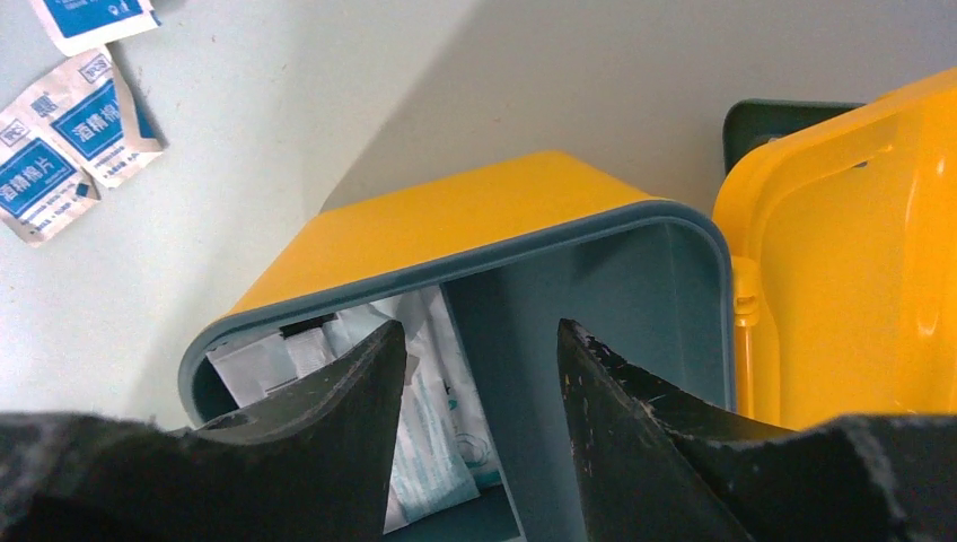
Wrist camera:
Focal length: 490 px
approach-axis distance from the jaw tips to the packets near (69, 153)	3.9 in.
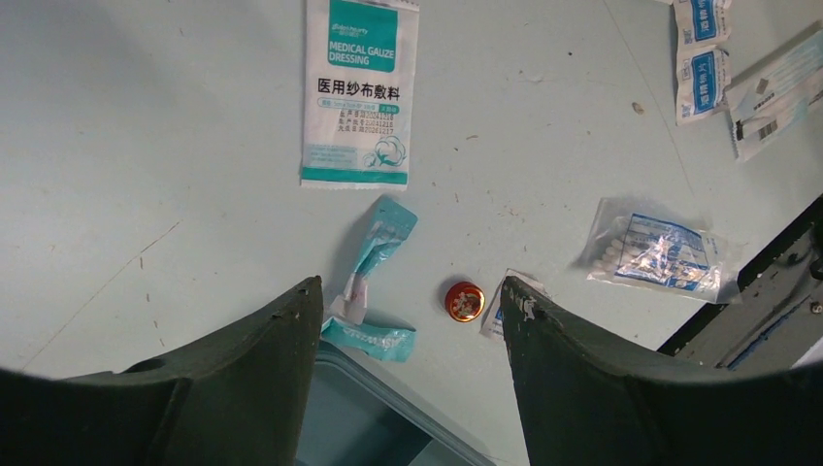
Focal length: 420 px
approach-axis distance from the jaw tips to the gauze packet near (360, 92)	4.7 in.
